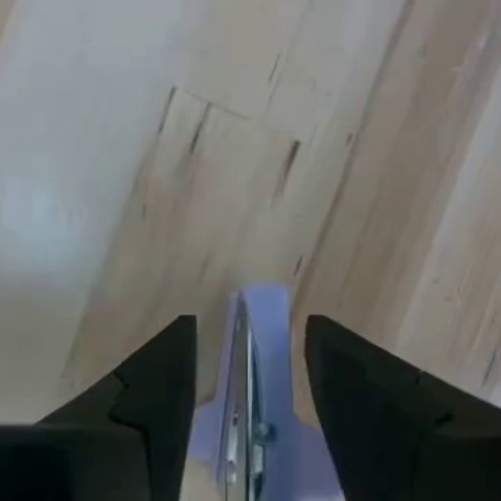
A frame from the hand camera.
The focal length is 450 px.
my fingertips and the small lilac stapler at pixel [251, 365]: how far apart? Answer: 9 millimetres.
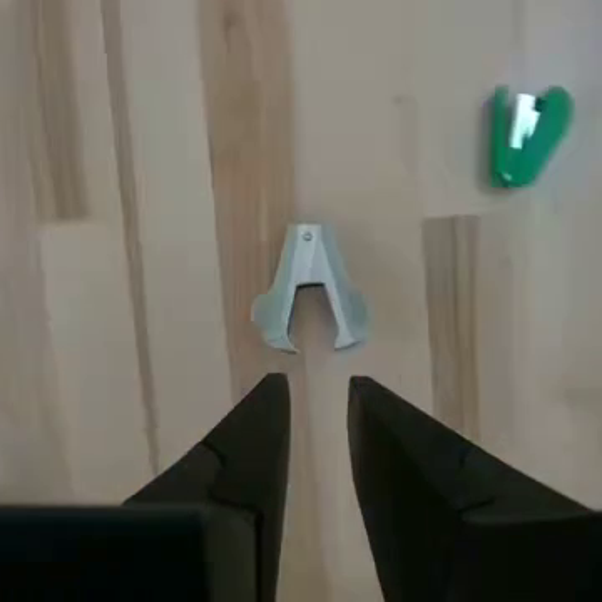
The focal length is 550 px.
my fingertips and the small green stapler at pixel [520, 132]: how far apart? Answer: 154 millimetres.
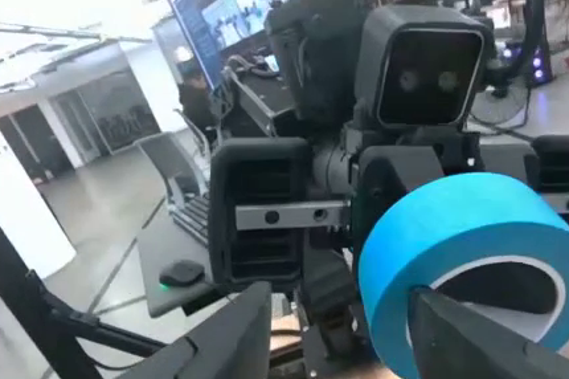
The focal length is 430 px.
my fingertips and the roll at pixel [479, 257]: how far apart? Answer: 34 millimetres.
